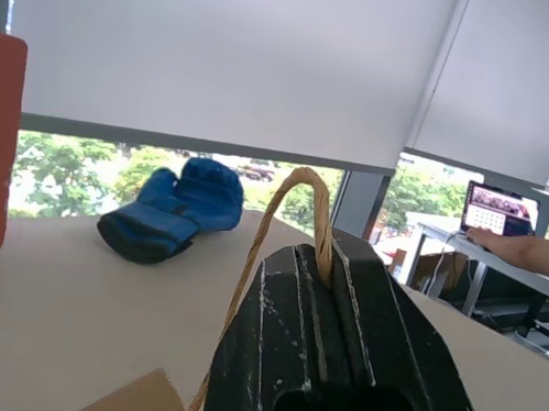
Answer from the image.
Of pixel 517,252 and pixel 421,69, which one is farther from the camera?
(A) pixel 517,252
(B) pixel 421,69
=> B
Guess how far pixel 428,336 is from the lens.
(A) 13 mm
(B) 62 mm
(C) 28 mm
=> B
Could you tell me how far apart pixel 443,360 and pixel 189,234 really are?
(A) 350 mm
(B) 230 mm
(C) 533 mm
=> C
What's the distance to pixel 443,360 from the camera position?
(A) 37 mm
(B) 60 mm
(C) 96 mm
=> B
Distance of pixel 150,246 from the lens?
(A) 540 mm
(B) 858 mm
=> A
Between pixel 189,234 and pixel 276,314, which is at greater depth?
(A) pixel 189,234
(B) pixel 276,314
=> A
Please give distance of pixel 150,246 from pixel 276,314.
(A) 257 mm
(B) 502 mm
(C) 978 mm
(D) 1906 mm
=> B
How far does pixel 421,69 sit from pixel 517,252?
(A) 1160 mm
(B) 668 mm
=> B
